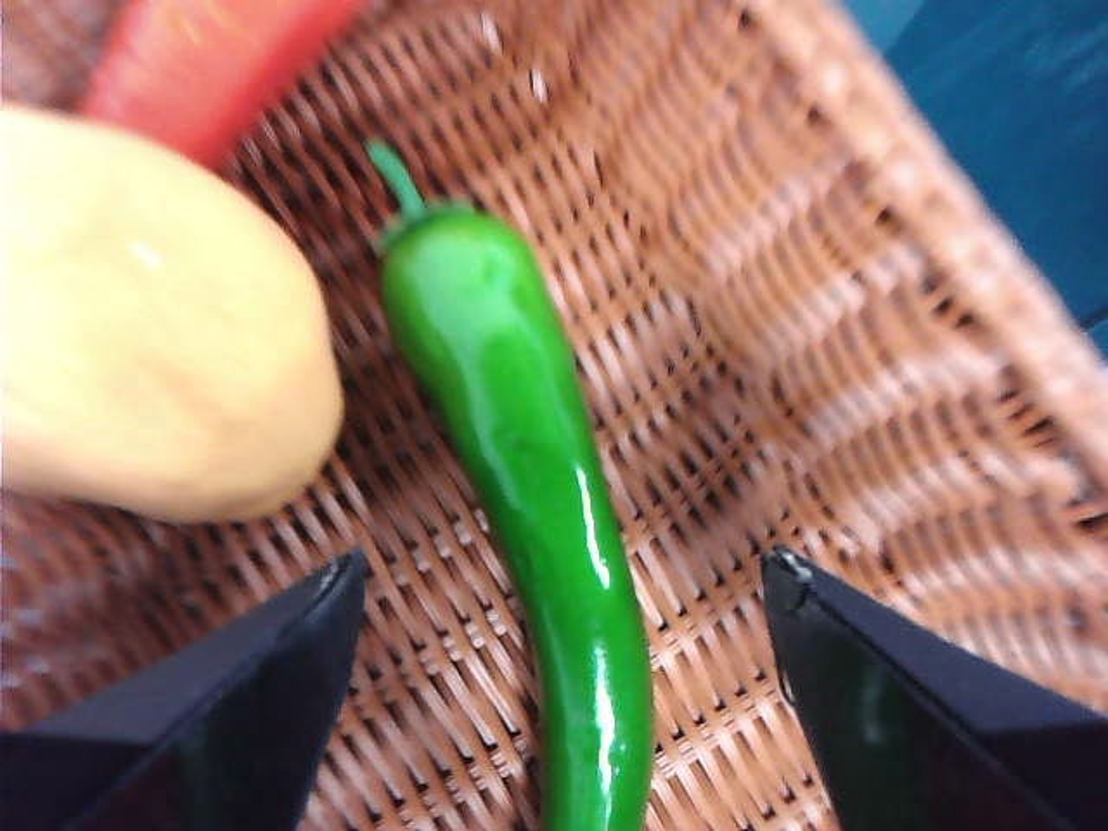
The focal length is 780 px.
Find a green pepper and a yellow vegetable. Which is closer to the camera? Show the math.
Green pepper: at (528, 521), depth ≈ 15.1 cm
Yellow vegetable: at (148, 331), depth ≈ 12.5 cm
Comparison: 12.5 < 15.1
Closer to the camera: yellow vegetable
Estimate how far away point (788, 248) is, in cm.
15.6
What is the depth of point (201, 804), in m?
0.084
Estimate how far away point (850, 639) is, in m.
0.101
